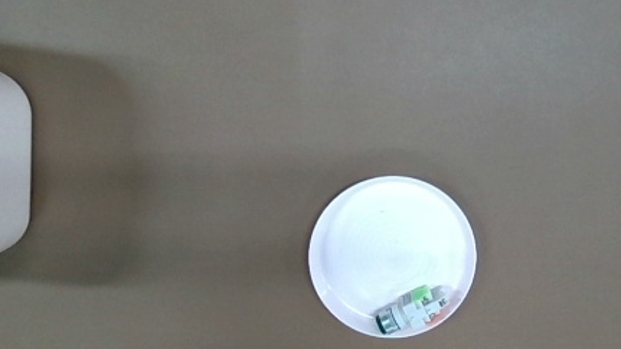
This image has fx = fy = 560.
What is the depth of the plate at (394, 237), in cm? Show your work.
Physical span ≈ 18.6 cm
Edge pixels: (309, 257), (476, 257)
Span in the image = 476 − 309 = 167 px
Distance = focal length × physical span ÷ span in the image = 560 × 18.6 ÷ 167 = 62.4 cm
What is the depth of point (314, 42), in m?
0.592
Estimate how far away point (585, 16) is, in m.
0.594
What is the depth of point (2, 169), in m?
0.525
